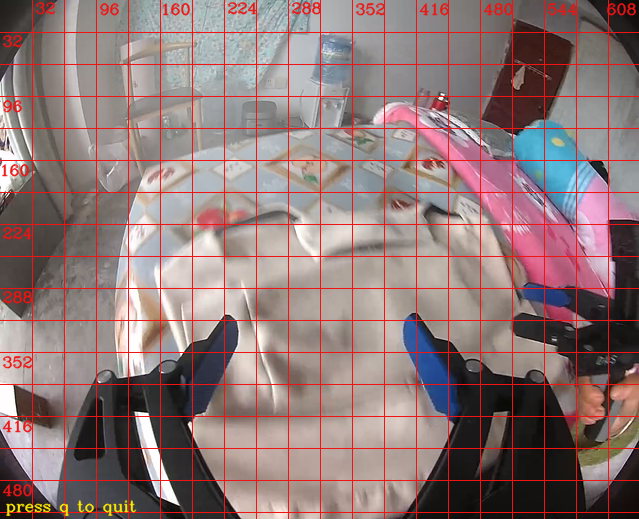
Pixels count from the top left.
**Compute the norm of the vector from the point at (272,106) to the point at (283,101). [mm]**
A straight line from the point at (272,106) to the point at (283,101) would be 291 mm long.

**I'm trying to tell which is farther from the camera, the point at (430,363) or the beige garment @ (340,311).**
From the camera's viewpoint, the farther of the point at (430,363) and the beige garment @ (340,311) is the beige garment @ (340,311).

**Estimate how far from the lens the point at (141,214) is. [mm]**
The distance from the camera to the point at (141,214) is 320 mm.

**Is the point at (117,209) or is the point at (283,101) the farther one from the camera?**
From the camera's viewpoint, the farther of the point at (117,209) and the point at (283,101) is the point at (283,101).

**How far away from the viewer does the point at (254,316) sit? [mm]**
As far as I can tell, the point at (254,316) is 226 mm from the camera.

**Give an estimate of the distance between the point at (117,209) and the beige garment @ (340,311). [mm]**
A string stretched from the point at (117,209) to the beige garment @ (340,311) would measure 1250 mm.

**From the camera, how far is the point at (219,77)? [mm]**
Seen from the camera, the point at (219,77) lies at a depth of 1275 mm.

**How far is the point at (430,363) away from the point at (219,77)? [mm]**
The point at (430,363) and the point at (219,77) sit about 1901 mm from each other.

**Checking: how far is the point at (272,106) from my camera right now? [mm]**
The camera sees the point at (272,106) at a depth of 1426 mm.

